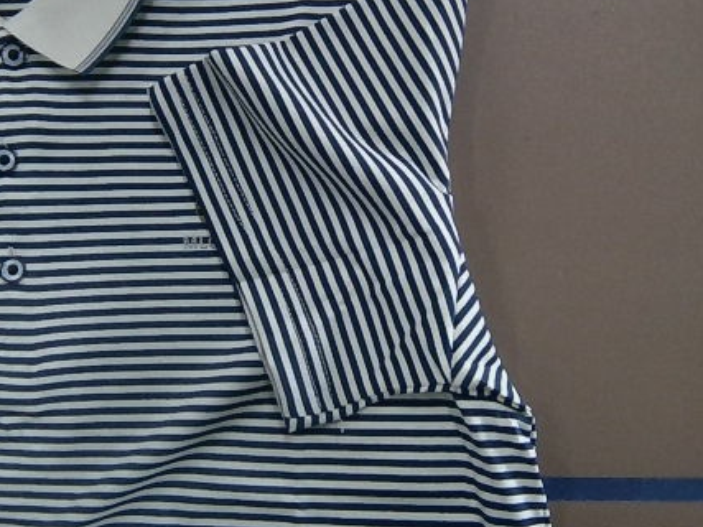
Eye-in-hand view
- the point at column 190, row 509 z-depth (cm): 33
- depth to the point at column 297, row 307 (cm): 33
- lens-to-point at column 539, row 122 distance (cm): 33
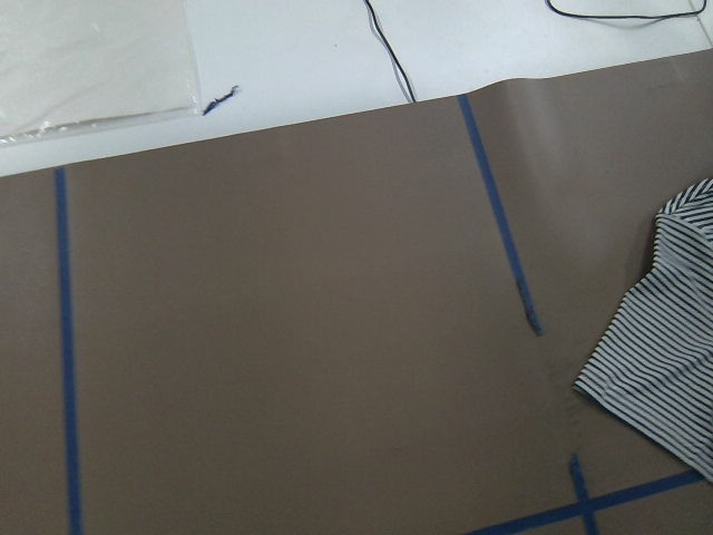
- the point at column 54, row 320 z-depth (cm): 45
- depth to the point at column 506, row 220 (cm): 50
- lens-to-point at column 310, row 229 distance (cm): 49
